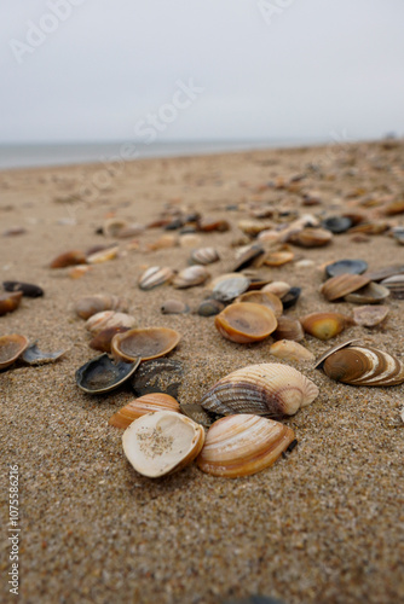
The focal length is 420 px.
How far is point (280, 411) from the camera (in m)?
0.145
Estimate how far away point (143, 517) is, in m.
0.118
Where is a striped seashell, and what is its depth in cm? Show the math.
Location: (261, 391)
Endpoints: (202, 398), (316, 387)
Apparent size = sqrt((316 - 202)**2 + (398 - 387)**2) = 115 px
Actual size ~ 4.0 cm
Distance from the camera = focal length * actual size / apparent size = 420 * 4.0 / 115 = 14.6 cm
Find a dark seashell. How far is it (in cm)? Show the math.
Location: (104, 375)
Endpoints: (76, 381), (137, 366)
Apparent size = sqrt((137 - 76)**2 + (381 - 366)**2) = 63 px
Actual size ~ 2.5 cm
Distance from the camera = focal length * actual size / apparent size = 420 * 2.5 / 63 = 16.7 cm
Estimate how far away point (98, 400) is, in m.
0.164
